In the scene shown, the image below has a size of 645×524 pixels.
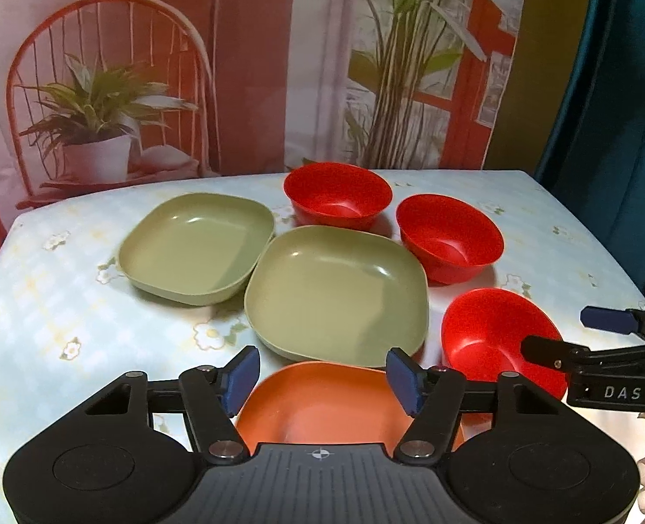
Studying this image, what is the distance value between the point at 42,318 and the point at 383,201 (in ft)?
1.250

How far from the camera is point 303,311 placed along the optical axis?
275 millimetres

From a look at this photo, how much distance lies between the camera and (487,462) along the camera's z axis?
49 millimetres

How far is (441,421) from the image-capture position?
0.067m

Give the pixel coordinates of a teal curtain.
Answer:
(610,135)

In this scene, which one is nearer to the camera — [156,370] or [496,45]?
[156,370]

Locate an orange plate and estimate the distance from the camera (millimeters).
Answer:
[319,404], 206 millimeters

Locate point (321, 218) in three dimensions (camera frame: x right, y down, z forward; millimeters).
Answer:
(-1, -41, 309)

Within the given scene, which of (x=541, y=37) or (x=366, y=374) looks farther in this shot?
(x=541, y=37)

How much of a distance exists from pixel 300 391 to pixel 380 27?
457 millimetres

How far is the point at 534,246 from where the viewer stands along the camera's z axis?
1.280 feet

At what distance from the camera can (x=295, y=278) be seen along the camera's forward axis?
297 mm

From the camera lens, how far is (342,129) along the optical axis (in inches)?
19.62

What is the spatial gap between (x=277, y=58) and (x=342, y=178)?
20.4cm

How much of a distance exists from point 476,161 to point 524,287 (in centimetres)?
33.5

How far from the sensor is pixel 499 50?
15.68 inches

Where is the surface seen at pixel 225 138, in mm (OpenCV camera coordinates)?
(-151, -193, 475)

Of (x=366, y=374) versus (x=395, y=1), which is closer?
(x=366, y=374)

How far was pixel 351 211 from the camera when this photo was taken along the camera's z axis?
376 mm
